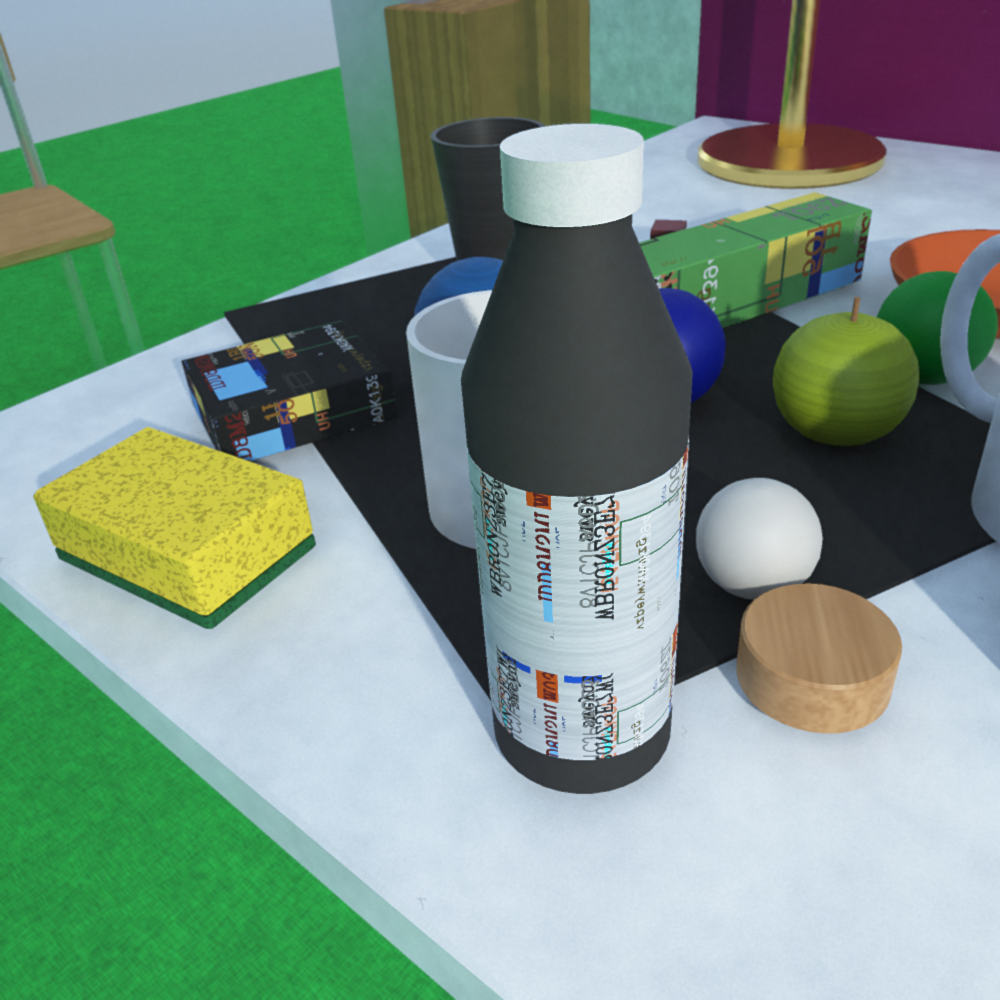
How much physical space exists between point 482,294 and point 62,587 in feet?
0.668

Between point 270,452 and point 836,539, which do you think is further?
point 270,452

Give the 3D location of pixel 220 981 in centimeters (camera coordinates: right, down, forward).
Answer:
(-31.2, 53.8, 106.2)

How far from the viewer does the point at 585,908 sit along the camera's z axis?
0.823 feet

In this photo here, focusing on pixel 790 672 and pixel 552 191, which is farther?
pixel 790 672

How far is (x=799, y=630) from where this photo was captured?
298 millimetres

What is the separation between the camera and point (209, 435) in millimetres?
459

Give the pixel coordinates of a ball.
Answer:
(758,537)

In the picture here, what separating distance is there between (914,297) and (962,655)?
19.0cm

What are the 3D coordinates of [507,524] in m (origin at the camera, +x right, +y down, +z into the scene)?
(0.002, 0.006, 0.230)

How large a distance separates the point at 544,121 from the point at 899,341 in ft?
7.218

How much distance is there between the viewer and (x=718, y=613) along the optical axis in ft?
1.107

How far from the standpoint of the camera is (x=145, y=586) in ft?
1.180

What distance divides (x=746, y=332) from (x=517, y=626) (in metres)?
0.328

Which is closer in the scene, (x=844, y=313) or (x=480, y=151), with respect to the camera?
(x=844, y=313)

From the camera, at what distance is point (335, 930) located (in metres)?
1.103

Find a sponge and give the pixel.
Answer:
[178,524]

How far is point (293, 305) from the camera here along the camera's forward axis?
0.593 m

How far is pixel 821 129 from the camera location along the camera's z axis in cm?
81.0
